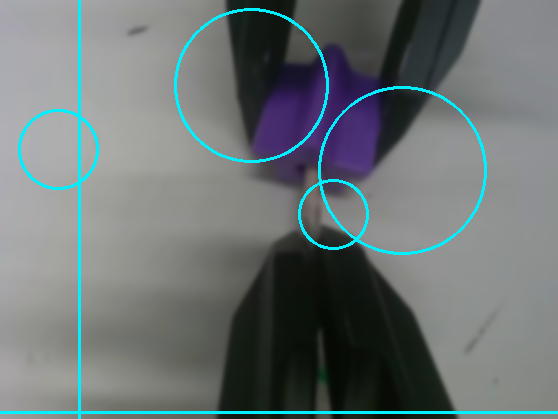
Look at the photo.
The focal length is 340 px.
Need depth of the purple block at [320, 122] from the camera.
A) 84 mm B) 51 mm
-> A
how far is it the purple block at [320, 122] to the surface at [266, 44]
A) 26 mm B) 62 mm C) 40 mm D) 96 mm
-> A
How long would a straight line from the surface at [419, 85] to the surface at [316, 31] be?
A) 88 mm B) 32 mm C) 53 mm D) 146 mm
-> C
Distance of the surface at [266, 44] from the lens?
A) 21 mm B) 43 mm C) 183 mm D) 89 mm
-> D
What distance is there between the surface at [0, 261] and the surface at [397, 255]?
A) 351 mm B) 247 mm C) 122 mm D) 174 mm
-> C
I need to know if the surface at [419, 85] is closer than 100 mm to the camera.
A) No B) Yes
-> B
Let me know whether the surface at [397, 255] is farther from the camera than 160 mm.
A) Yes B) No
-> B
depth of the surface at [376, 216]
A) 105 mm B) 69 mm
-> A
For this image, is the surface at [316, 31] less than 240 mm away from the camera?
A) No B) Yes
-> B
